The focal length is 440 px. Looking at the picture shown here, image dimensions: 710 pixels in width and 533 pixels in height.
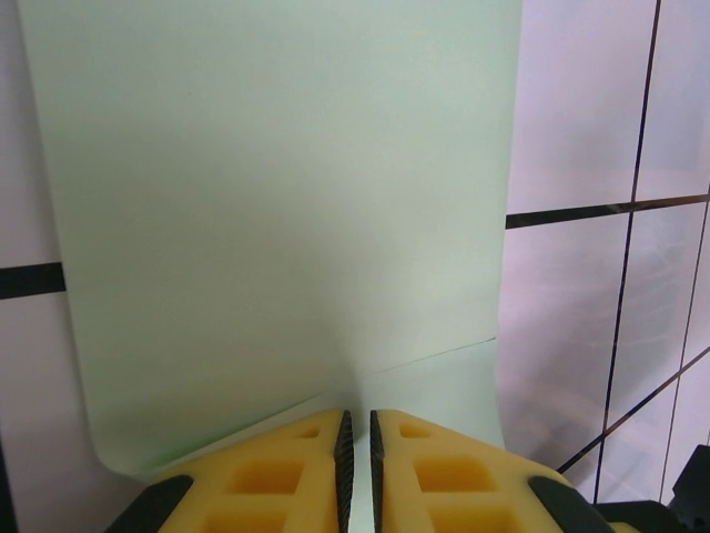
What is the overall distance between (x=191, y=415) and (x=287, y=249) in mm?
32

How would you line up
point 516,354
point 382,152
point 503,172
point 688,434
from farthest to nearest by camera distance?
point 688,434
point 516,354
point 503,172
point 382,152

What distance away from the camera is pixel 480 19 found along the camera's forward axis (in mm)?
99

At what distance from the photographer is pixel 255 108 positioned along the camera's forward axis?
0.231 ft

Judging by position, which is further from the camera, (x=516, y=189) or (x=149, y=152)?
(x=516, y=189)

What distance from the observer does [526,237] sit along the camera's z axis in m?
0.127

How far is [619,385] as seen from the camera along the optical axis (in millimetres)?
195

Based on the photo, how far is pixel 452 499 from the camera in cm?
5.8

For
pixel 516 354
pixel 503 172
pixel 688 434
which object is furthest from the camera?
pixel 688 434

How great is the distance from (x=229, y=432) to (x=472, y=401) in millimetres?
71

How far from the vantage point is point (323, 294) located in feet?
0.279

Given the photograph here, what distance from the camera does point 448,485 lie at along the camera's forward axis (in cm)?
7.1

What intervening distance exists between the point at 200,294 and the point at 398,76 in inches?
2.25

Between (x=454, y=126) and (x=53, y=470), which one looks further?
(x=454, y=126)

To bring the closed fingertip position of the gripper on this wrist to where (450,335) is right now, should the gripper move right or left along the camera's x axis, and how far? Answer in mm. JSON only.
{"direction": "right", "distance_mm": 24}

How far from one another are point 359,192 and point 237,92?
0.029 meters

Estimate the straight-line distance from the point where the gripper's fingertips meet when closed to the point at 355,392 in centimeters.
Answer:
0.8

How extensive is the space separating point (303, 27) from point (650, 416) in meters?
0.258

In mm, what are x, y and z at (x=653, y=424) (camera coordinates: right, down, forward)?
(164, 85, 237)

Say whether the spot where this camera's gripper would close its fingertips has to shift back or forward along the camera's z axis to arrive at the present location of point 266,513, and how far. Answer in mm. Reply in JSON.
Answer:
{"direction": "back", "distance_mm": 37}

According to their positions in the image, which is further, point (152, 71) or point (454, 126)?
point (454, 126)

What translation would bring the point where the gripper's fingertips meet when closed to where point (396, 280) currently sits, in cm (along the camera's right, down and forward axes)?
(0.8, -3.2, 0.3)

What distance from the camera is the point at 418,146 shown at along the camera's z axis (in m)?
0.094

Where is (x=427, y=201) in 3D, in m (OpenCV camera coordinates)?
(0.017, -0.015, 0.099)

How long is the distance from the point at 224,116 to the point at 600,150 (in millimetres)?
132

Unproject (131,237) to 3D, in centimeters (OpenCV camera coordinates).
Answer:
(-3.2, -0.5, 6.2)

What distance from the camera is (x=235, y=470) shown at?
0.067 metres
